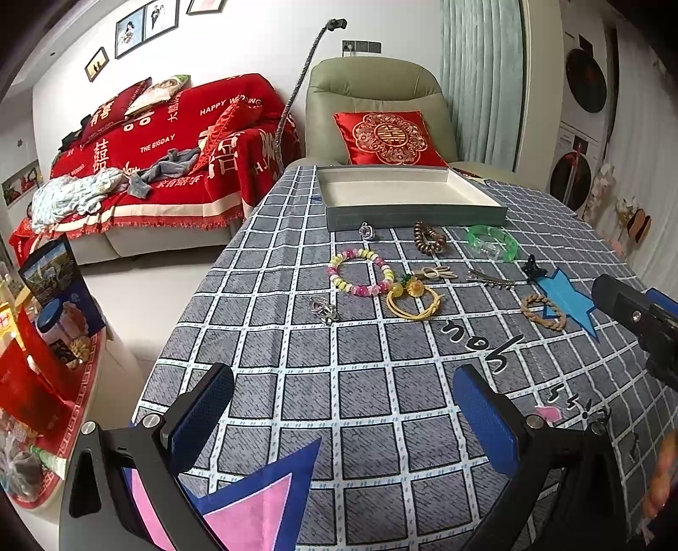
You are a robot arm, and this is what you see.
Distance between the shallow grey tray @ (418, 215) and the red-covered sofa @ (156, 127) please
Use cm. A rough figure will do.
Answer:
About 184 centimetres.
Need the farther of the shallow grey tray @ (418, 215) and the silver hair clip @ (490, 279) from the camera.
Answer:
The shallow grey tray.
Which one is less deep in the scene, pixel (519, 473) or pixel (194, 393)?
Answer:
Pixel (519, 473).
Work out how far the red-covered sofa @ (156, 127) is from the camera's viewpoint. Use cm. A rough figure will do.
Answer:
About 115 centimetres.
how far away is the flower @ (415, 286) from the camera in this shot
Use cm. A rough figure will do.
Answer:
About 24 centimetres.
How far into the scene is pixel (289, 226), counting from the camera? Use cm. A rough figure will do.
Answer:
About 35 centimetres.
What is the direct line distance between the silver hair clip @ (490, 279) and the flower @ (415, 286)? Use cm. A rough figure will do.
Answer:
About 10 centimetres.
